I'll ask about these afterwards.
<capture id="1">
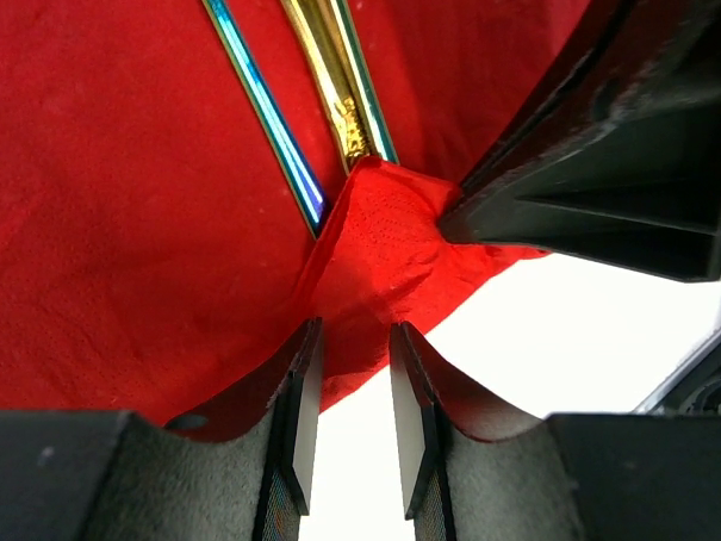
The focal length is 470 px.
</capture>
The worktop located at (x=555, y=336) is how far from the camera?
roughly 22.4 cm
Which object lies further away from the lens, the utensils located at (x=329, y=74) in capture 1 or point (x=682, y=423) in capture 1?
the utensils located at (x=329, y=74) in capture 1
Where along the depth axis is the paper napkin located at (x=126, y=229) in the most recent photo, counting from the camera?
roughly 11.9 cm
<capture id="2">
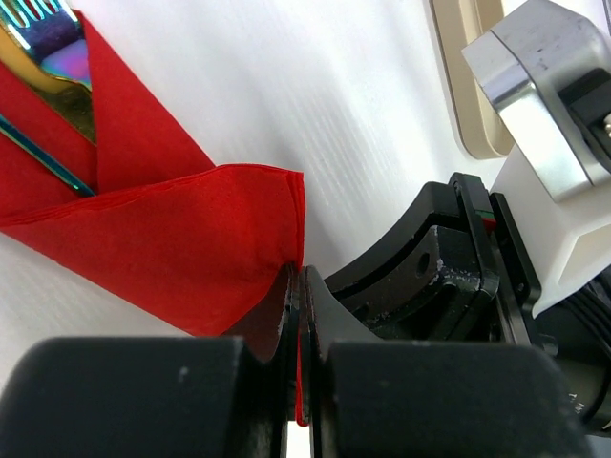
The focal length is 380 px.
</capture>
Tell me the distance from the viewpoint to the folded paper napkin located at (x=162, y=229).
roughly 13.9 cm
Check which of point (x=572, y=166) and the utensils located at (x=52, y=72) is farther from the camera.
the utensils located at (x=52, y=72)
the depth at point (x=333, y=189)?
roughly 21.4 cm
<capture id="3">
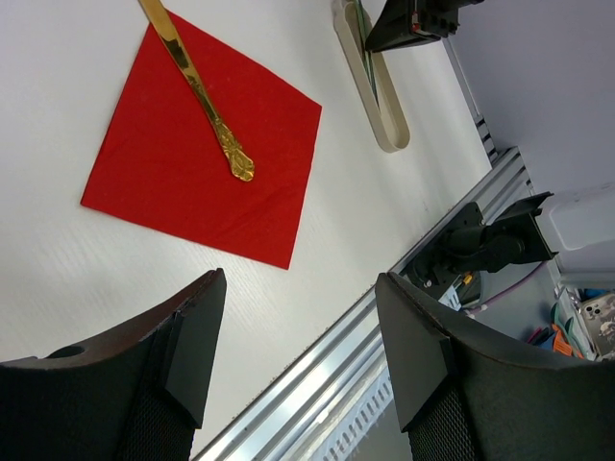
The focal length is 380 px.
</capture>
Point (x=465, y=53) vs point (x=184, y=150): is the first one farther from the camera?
yes
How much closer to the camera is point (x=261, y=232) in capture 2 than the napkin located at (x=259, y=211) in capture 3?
24.9 cm
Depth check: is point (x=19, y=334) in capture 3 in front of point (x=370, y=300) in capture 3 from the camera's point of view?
yes
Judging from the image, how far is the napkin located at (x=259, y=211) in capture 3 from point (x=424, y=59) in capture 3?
roughly 38.7 cm
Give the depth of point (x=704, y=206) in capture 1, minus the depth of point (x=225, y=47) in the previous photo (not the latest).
-7.3 cm
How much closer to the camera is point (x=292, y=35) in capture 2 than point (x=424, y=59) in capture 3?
37.9 cm
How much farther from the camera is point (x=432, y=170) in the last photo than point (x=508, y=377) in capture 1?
34.6 cm
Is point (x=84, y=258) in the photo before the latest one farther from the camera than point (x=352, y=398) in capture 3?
no
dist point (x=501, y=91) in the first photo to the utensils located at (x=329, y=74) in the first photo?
roughly 6.6 cm
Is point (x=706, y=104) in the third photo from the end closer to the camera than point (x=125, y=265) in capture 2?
yes
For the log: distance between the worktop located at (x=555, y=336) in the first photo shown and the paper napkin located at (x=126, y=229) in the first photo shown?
roughly 19.1 cm
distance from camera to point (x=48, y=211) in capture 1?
roughly 11.0 cm
